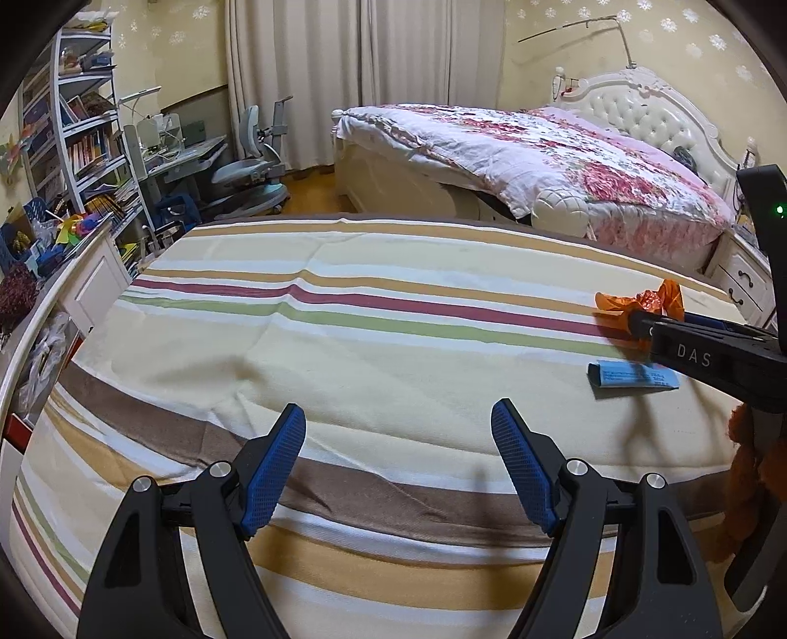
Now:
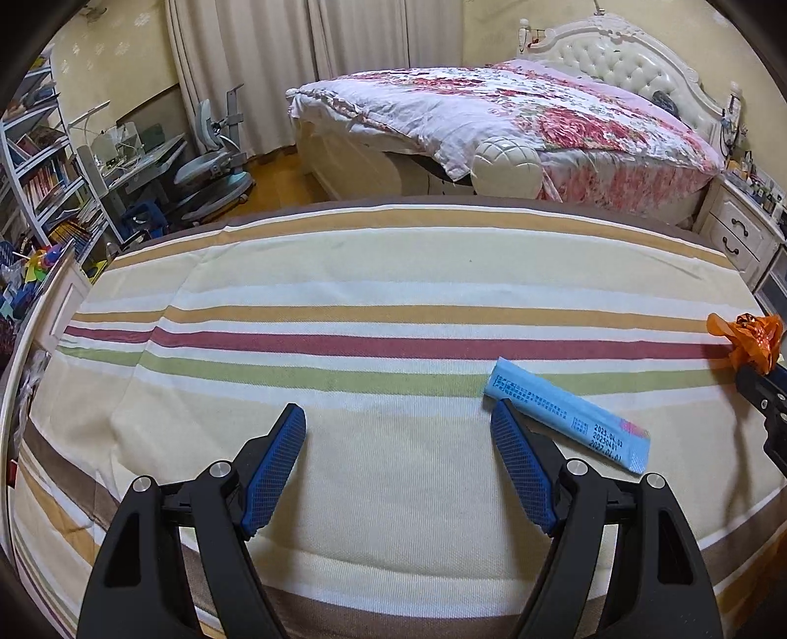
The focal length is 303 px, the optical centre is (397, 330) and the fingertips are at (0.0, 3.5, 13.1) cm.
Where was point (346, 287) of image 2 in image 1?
[481, 279]
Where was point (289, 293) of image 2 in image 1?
[436, 277]
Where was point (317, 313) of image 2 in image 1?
[467, 293]
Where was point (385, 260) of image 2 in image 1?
[502, 266]
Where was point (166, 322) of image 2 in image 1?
[303, 283]
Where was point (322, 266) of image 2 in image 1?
[457, 262]
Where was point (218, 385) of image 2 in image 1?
[384, 335]
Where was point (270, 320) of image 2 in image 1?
[425, 293]
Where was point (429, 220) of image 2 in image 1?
[521, 243]
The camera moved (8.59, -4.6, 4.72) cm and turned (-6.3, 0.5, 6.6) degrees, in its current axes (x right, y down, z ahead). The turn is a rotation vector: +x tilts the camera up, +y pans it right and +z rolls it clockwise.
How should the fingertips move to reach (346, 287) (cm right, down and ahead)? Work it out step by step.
Same point in image 1: (481, 279)
Lens distortion: small
Without the rotation = (481, 279) rotated by (6.3, -0.5, -6.6) degrees = (472, 235)
Parallax in x = 472 - 346 = 126 px
Pixels from centre = 472 - 397 = 75 px
Depth = (focal length × move right - pixels from centre × move ahead) / parallax = (303 × 8.59 - 75 × 4.72) / 126 = (2602.77 - 354) / 126 = 2248.77 / 126 = 17.8 cm
Right of the camera = (x - centre x) × depth / focal length = (346 - 397) × 17.8 / 303 = -3.0 cm
Down from the camera = (y - centre y) × depth / focal length = (287 - 330) × 17.8 / 303 = -2.5 cm
Offset = (right, down, depth) - fingertips = (-3.0, -2.5, 17.8) - (0.0, 3.5, 13.1) = (-3.0, -6.0, 4.7) cm
If I closed now, would that point be between the fingertips? no
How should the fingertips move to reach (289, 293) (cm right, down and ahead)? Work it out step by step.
Same point in image 1: (436, 277)
Lens distortion: small
Without the rotation = (436, 277) rotated by (6.3, -0.5, -6.6) degrees = (426, 238)
Parallax in x = 426 - 289 = 137 px
Pixels from centre = 426 - 397 = 29 px
Depth = (focal length × move right - pixels from centre × move ahead) / parallax = (303 × 8.59 - 29 × 4.72) / 137 = (2602.77 - 136.88) / 137 = 2465.89 / 137 = 18.0 cm
Right of the camera ≈ -6.7 cm
Down from the camera ≈ -2.3 cm
Offset = (right, down, depth) - fingertips = (-6.7, -2.3, 18.0) - (0.0, 3.5, 13.1) = (-6.7, -5.8, 4.9) cm
If I closed now, would that point be between the fingertips? no
